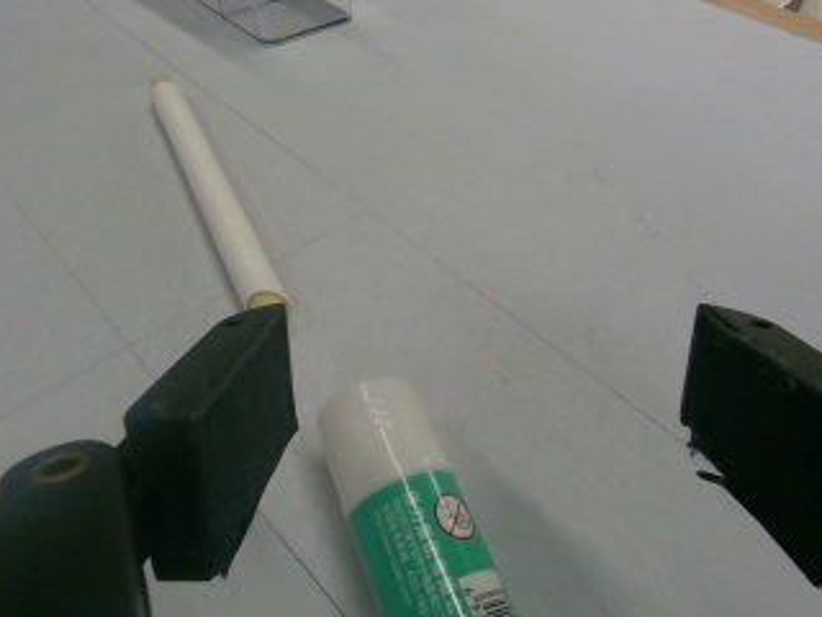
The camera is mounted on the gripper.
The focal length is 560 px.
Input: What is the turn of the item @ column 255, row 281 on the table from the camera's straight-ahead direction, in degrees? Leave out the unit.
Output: 29
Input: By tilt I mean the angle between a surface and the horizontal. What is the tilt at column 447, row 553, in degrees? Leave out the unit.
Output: 5
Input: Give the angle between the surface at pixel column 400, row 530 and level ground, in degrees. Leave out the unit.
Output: 20
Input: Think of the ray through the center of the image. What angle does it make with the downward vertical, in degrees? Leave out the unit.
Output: 40
